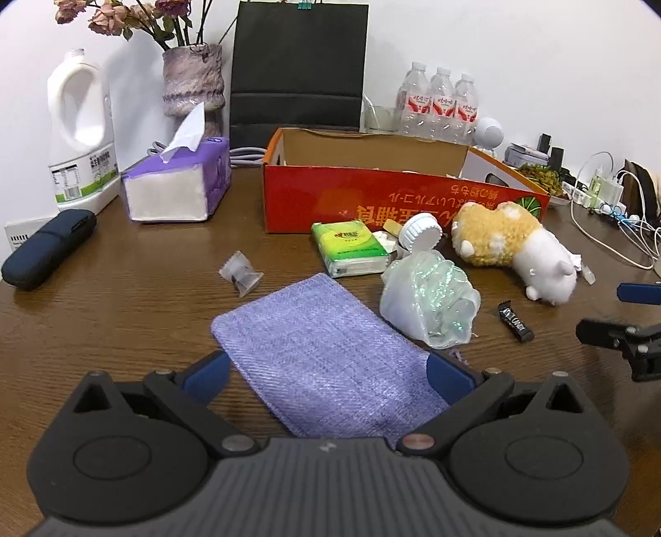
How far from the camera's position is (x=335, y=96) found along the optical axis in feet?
1.716

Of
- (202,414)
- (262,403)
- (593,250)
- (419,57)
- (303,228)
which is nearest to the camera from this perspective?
(202,414)

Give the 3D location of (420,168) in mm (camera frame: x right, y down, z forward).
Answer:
(159, -190, 498)

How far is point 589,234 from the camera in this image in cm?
41.7

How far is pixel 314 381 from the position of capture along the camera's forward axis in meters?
0.163

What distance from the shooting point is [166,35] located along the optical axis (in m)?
0.394

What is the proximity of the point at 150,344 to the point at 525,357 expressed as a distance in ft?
0.866

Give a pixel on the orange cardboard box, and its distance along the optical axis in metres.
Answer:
[392,194], 0.285 metres

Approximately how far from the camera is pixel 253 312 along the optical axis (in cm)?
20.4

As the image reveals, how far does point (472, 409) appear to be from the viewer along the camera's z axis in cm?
7.1

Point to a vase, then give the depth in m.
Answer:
(194, 79), 0.463 m

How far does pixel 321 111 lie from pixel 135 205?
0.398 m

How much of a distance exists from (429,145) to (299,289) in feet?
1.293

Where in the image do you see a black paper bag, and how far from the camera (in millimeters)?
(297, 66), 484 millimeters

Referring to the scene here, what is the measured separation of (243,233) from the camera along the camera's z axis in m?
0.305

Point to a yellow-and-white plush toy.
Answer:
(512, 248)

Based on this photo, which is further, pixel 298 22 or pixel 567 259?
pixel 298 22

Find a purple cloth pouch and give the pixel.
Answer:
(330, 359)

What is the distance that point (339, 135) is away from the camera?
17.92 inches

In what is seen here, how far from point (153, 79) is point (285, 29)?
0.353 meters

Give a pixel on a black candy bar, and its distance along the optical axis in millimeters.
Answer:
(514, 321), 209 millimeters

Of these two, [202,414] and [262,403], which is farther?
[262,403]

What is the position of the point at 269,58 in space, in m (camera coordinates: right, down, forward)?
(-0.112, -0.413, 0.467)
